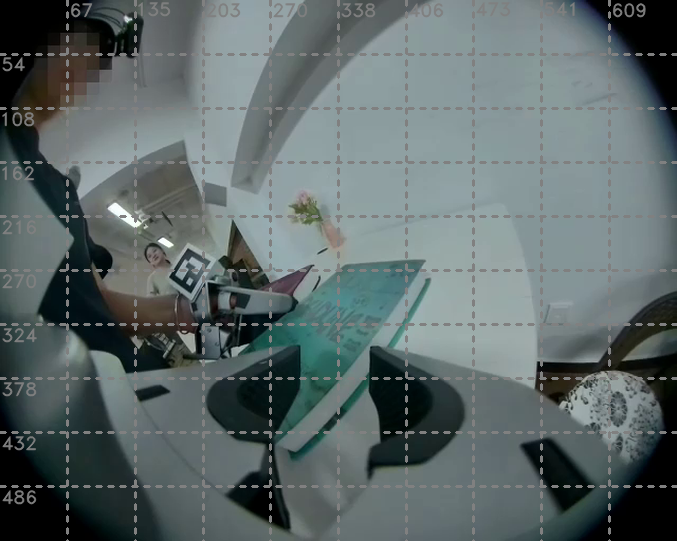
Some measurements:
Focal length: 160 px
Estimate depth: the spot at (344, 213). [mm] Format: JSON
{"answer_mm": 701}
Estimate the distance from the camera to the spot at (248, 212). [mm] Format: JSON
{"answer_mm": 1142}
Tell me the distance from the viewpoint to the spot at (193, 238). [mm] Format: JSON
{"answer_mm": 4104}
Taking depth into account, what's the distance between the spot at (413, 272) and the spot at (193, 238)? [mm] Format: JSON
{"answer_mm": 6204}
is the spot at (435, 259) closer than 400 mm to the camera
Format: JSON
{"answer": true}
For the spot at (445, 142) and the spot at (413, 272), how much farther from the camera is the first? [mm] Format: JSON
{"answer_mm": 118}
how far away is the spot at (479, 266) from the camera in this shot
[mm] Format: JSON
{"answer_mm": 191}
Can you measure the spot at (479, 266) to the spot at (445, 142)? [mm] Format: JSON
{"answer_mm": 353}
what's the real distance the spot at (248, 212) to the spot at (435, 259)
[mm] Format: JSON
{"answer_mm": 1309}
